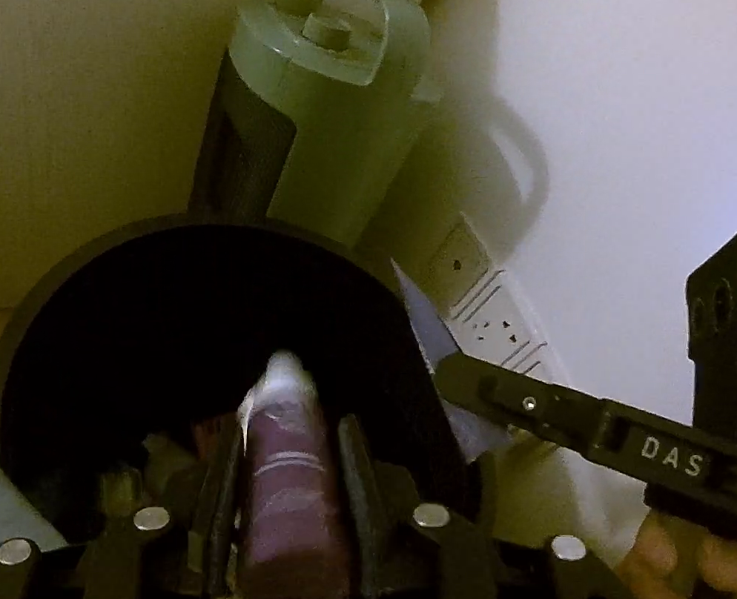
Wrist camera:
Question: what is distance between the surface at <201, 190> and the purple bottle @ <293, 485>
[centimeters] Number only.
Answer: 45.1

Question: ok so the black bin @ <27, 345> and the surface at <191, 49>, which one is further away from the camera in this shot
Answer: surface at <191, 49>

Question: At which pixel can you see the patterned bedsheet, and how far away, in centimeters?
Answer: no patterned bedsheet in this image

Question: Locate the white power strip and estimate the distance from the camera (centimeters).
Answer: <493, 306>, 46.7 cm

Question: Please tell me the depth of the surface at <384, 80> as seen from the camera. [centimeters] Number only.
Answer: 30.5

